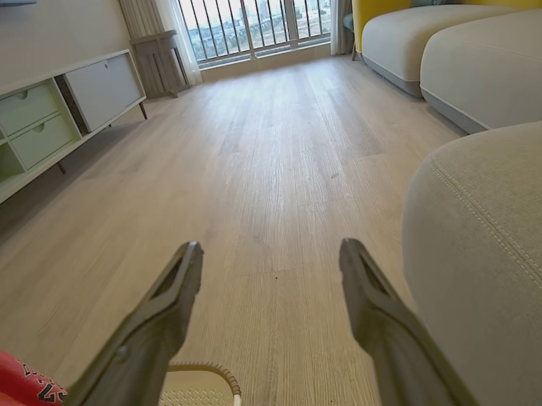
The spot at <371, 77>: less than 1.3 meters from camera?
nope

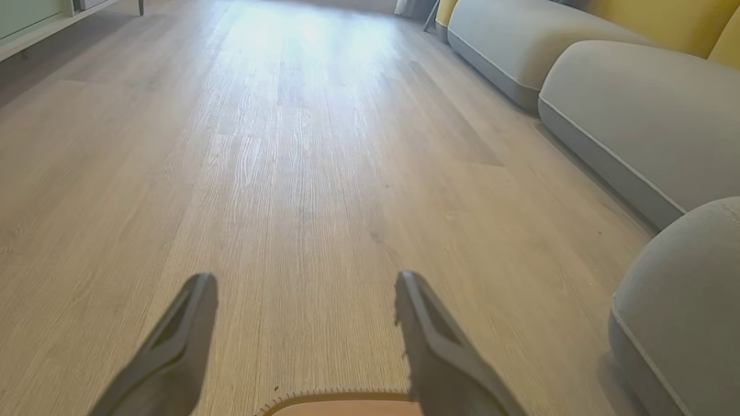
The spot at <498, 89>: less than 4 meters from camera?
yep

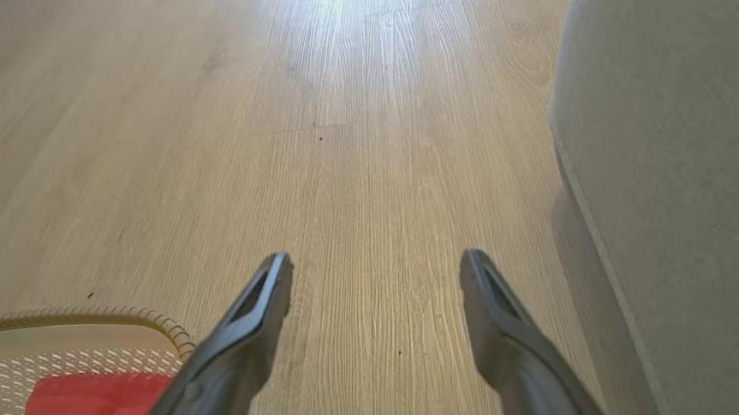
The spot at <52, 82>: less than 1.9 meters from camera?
yep

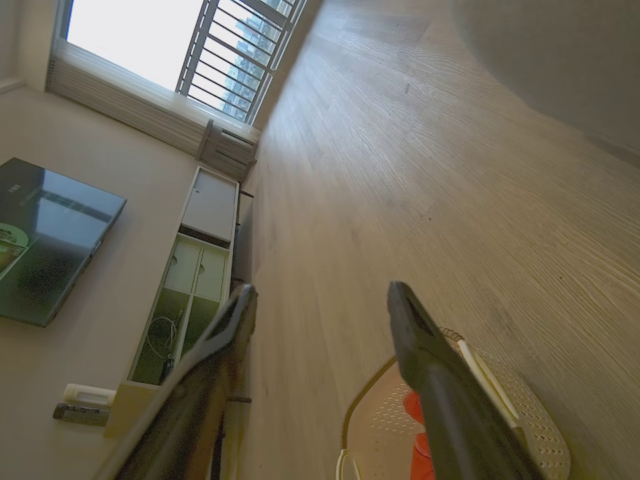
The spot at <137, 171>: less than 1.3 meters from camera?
nope

